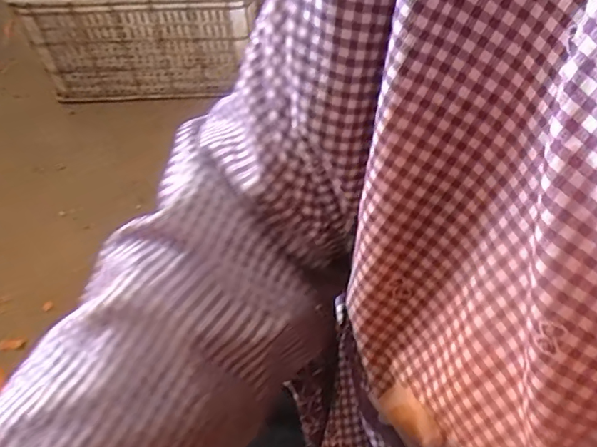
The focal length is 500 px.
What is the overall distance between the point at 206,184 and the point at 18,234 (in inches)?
33.08

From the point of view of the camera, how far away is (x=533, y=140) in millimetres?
160

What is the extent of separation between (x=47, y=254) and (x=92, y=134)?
0.977 feet

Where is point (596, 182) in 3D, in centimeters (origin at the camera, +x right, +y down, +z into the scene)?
(8.0, -1.1, 13.1)

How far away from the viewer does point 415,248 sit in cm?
20.6

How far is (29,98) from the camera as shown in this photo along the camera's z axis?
1.16m

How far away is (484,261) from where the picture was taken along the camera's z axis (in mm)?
185

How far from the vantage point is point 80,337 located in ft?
0.84

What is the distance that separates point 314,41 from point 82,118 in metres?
1.07

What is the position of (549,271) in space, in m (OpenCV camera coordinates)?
(0.073, 0.014, 0.144)

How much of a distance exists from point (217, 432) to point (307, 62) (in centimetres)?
18.8

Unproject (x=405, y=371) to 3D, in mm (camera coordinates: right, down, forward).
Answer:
(49, 67, 231)

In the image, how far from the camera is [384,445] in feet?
1.09

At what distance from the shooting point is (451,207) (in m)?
0.19

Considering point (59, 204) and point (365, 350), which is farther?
point (59, 204)

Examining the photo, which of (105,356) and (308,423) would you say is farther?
(308,423)

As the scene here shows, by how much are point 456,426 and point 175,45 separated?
3.397ft

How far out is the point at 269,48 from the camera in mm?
234

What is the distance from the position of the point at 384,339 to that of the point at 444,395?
1.49 inches

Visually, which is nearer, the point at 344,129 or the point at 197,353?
the point at 344,129

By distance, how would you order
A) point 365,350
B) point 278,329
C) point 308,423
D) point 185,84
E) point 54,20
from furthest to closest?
point 185,84 > point 54,20 > point 308,423 > point 278,329 > point 365,350

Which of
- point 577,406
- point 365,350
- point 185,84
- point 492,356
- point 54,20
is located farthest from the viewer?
point 185,84

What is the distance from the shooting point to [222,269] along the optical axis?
263mm
